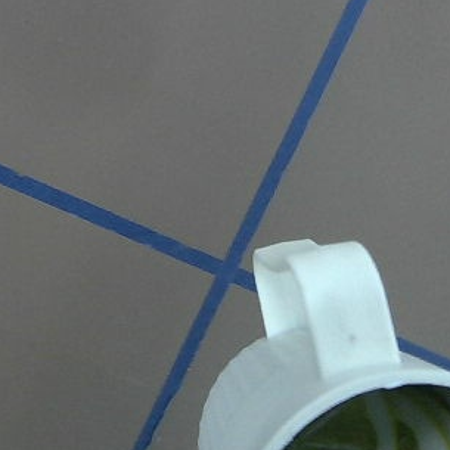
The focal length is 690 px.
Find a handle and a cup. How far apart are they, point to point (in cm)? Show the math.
Handle: pixel (325, 291), depth ≈ 15.9 cm
Cup: pixel (328, 351), depth ≈ 15.7 cm
Difference in the image plane ≈ 1.4 cm
Depth difference = 15.9 − 15.7 = 0.2 cm
Straight-line distance = √(difference in the image plane² + depth difference²) = √(1.4² + 0.2²) = 1.4 cm
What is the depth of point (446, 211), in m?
0.417
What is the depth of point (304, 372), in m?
0.166
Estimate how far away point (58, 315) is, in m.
0.393
